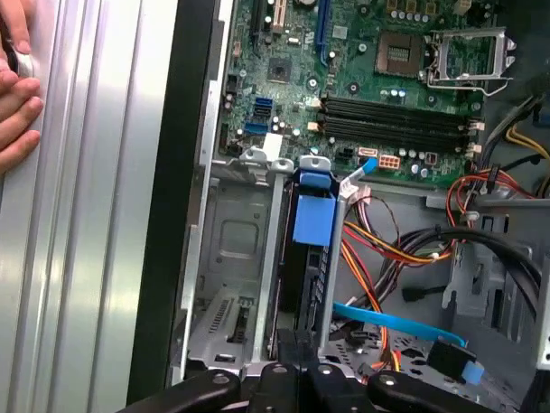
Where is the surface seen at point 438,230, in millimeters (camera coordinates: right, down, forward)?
(136, 20, 298)

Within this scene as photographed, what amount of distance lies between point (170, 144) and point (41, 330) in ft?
0.965

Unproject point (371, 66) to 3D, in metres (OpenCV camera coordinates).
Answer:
(0.092, -0.133, 0.339)

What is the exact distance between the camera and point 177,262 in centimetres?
18.0

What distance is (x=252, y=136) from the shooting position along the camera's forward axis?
0.334m

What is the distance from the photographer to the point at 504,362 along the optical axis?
26.8cm

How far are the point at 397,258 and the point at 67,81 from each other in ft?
1.158

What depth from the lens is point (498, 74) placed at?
0.316m

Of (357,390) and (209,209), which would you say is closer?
(357,390)

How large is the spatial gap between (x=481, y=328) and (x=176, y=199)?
0.276 meters

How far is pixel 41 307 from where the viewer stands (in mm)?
352

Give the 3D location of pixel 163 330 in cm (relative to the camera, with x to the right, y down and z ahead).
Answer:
(-5.7, 6.3, 18.0)

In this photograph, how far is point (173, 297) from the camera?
7.10 inches

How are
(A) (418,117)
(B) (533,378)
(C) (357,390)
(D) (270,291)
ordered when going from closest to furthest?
(C) (357,390) < (D) (270,291) < (B) (533,378) < (A) (418,117)

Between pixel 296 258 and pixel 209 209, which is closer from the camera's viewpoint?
pixel 296 258

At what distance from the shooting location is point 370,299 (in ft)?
0.910

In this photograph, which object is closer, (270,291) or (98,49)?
(270,291)

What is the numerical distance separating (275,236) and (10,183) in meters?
0.305

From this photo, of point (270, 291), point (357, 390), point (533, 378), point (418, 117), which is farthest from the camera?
point (418, 117)

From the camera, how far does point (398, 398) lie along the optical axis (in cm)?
10.2

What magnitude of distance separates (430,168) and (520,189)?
0.245ft

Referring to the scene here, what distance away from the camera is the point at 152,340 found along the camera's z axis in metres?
0.180

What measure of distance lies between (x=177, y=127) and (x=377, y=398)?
146 millimetres
